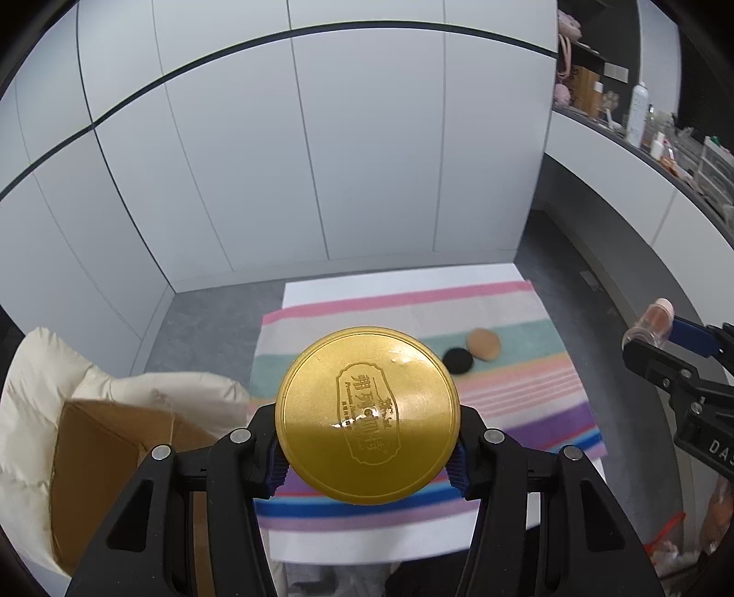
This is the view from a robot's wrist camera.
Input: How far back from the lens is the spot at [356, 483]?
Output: It's about 6.9 centimetres away.
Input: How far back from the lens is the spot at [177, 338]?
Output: It's about 109.9 centimetres away.
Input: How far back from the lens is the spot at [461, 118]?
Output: It's about 75.4 centimetres away.
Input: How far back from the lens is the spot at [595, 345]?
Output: It's about 91.9 centimetres away.
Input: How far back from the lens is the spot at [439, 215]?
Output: It's about 106.9 centimetres away.
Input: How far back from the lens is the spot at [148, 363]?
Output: It's about 101.4 centimetres away.
